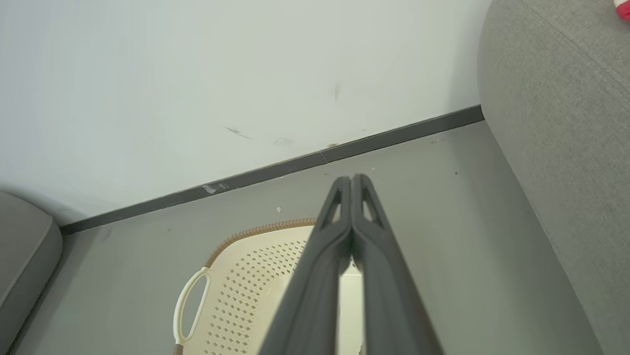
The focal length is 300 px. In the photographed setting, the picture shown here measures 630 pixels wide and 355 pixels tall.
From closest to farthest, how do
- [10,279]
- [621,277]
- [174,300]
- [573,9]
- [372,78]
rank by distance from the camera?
[621,277]
[573,9]
[372,78]
[174,300]
[10,279]

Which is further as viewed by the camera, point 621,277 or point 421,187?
point 421,187

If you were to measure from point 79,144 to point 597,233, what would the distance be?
96.1cm

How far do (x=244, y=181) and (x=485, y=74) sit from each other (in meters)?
0.610

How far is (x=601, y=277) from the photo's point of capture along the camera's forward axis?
233 millimetres

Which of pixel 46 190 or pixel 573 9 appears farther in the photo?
pixel 46 190

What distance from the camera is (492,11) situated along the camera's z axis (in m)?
0.367

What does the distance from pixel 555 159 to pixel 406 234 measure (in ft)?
1.006

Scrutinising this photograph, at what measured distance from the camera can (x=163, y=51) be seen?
548 millimetres

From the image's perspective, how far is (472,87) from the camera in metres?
0.556

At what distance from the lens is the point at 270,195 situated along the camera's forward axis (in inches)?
30.20

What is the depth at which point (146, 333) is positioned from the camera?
67.0 cm

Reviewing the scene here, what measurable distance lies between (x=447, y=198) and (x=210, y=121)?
1.682 feet

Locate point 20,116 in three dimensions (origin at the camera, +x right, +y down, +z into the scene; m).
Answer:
(-0.660, -0.137, 0.690)

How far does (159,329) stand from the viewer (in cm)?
66.1

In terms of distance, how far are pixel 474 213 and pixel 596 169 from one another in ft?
1.027

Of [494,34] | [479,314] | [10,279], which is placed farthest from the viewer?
[10,279]

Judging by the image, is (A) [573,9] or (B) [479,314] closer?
(A) [573,9]

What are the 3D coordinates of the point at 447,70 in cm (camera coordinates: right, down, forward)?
(24.1, -19.5, 53.3)

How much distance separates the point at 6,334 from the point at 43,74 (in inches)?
27.32

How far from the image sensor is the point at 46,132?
728 millimetres

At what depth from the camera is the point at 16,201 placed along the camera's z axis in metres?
0.898

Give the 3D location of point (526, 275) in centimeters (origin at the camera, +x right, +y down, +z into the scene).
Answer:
(30.8, 14.4, 42.2)
